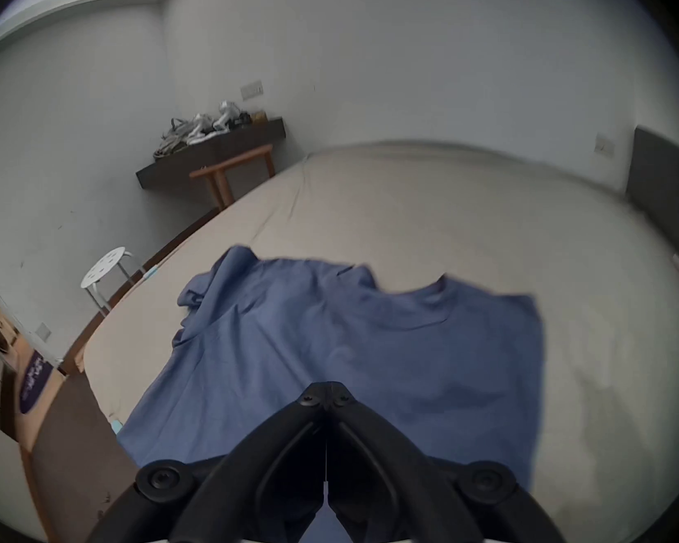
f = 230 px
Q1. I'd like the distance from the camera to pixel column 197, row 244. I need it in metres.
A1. 0.526 metres

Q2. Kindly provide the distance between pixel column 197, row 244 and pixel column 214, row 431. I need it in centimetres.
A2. 48.5 centimetres

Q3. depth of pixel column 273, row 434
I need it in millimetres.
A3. 63 millimetres

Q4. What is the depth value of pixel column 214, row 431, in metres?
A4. 0.179 metres

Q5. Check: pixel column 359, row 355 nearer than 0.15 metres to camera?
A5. Nope

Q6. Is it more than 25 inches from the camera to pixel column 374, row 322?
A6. Nope

